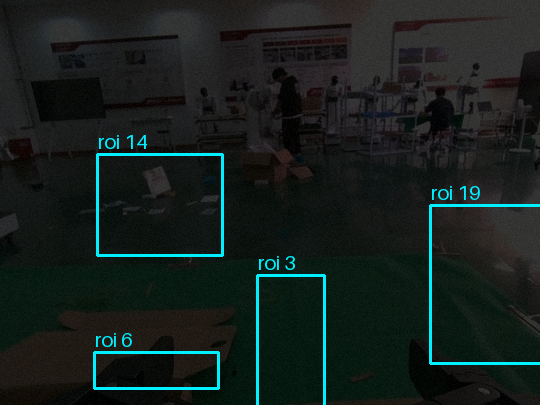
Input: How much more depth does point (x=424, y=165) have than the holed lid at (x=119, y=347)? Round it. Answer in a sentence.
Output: Point (x=424, y=165) sits 5.2 m further back.
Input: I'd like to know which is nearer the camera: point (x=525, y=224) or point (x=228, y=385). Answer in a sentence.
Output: Pretty sure it's point (x=228, y=385).
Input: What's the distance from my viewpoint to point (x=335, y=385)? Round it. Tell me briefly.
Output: Roughly 0.4 m from the viewpoint.
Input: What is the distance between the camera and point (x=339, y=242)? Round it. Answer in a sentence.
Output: Its depth is about 2.9 m.
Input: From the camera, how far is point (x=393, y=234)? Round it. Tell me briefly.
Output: Roughly 3.0 m from the viewpoint.
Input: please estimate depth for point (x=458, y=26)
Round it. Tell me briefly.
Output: Roughly 6.6 m from the viewpoint.
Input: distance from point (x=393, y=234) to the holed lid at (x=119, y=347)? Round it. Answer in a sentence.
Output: It's about 2.9 m.
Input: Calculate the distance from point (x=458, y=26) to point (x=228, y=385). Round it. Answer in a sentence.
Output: It's about 8.2 m.
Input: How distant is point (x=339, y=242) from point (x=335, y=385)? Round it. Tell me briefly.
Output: About 2.6 m, straight-line.
